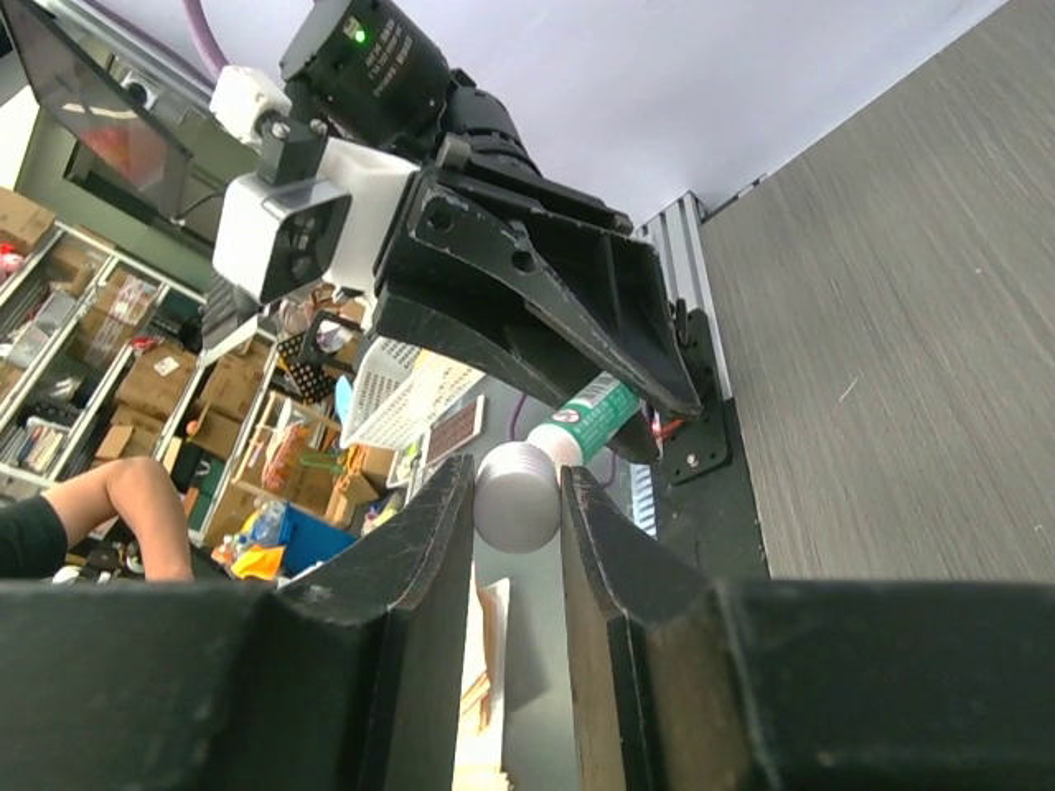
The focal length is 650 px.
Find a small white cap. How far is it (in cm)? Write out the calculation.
Position in the image: (518, 490)
Edges: (516, 442), (516, 552)
Size in pixels = 552 − 442 = 110 px
Actual size ≈ 2.5 cm
Depth = focal length × actual size / size in pixels = 650 × 2.5 / 110 = 14.8 cm
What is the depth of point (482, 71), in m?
0.709
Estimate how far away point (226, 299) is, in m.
0.918
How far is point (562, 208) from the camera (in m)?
0.264
